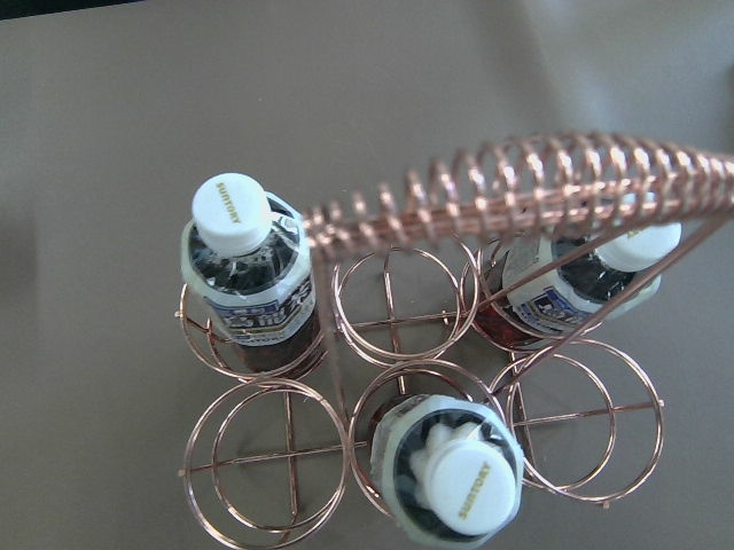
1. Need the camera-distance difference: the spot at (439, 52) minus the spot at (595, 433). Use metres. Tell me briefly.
Roughly 0.094 m farther from the camera.
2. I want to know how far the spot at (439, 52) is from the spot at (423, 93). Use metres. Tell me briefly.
They're about 0.048 m apart.
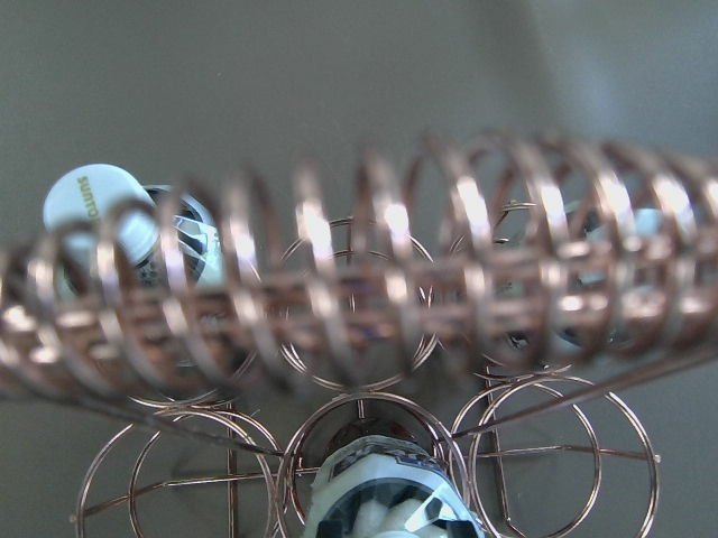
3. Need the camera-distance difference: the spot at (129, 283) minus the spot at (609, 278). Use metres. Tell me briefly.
Roughly 0.031 m farther from the camera.
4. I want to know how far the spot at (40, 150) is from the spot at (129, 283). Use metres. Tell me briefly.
They're about 0.294 m apart.
